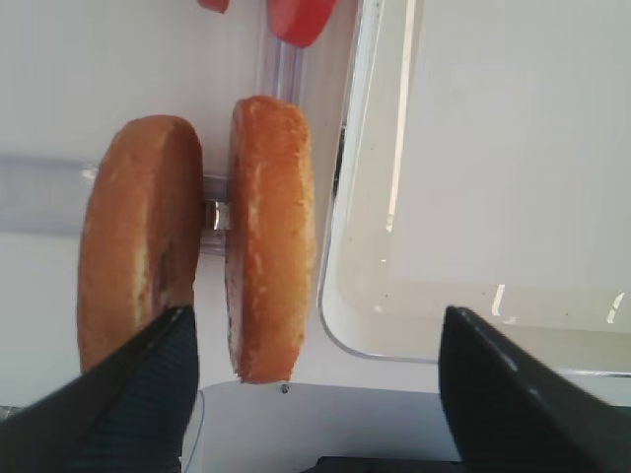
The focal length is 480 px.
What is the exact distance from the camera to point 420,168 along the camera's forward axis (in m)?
0.217

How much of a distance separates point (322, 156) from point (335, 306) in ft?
0.235

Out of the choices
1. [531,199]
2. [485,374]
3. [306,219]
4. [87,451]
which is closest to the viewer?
[87,451]

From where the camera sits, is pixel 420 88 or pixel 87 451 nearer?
pixel 87 451

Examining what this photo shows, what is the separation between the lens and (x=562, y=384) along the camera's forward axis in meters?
0.082

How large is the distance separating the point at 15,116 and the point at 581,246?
0.848 ft

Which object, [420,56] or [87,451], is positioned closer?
[87,451]

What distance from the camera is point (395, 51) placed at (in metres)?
0.200

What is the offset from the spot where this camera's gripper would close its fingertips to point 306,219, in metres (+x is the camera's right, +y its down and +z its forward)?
(-0.004, -0.027, 0.003)

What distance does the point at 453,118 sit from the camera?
21.1 cm

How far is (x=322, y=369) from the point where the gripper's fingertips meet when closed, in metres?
0.138

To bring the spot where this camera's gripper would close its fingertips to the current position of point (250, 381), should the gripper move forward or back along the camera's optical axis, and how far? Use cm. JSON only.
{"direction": "forward", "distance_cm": 2.6}

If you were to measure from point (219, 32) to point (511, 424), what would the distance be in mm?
171

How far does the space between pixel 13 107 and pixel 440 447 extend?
1.675 feet

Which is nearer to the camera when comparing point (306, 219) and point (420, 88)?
point (306, 219)

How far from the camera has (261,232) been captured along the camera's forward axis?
0.122 metres

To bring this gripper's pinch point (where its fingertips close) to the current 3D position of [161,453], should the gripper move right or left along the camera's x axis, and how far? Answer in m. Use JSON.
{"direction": "left", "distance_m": 0.032}

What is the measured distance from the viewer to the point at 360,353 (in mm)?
217

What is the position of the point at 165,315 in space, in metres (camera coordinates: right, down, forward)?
(-0.034, 0.023, 0.110)

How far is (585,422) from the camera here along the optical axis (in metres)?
0.070

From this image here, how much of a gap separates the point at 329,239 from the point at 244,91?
0.249 ft

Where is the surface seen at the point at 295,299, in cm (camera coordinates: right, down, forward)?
(-0.6, 2.2, 12.5)

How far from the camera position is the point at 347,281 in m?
0.232

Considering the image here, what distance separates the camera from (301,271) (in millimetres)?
124

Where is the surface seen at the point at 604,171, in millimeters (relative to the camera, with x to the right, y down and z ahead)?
(131, -19, 222)

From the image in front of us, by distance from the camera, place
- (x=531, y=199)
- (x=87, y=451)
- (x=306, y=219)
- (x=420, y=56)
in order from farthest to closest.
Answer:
(x=531, y=199) → (x=420, y=56) → (x=306, y=219) → (x=87, y=451)

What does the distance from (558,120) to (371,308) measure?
0.395 feet
